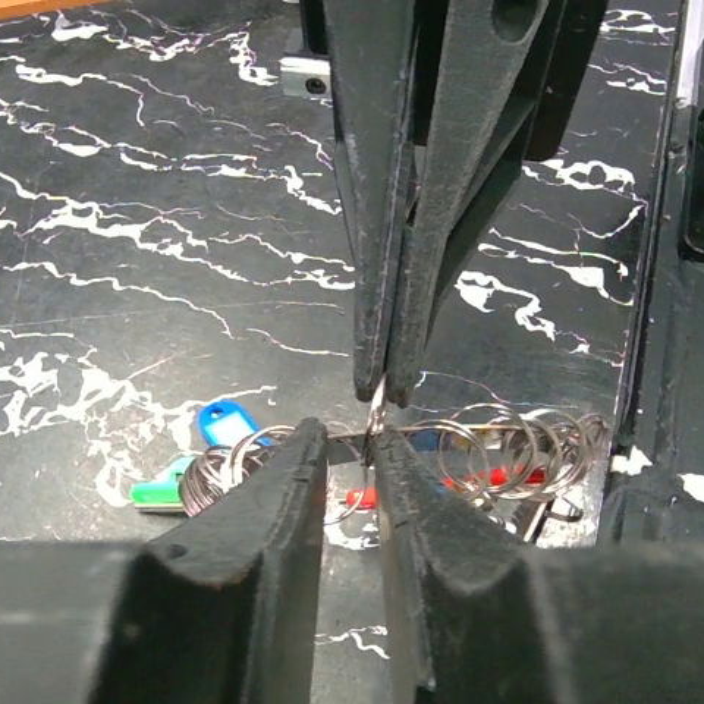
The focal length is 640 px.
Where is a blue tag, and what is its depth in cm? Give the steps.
Pixel: (225, 421)
Edge pixels: (204, 435), (246, 411)
Apparent span = √((246 - 204)² + (435 - 411)²) = 48 px
Actual span ≈ 2.2 cm
Distance from the camera = focal length × actual span / apparent span = 640 × 2.2 / 48 = 29.3 cm
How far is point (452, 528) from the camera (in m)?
0.083
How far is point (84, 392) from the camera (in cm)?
30.7
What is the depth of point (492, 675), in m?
0.040
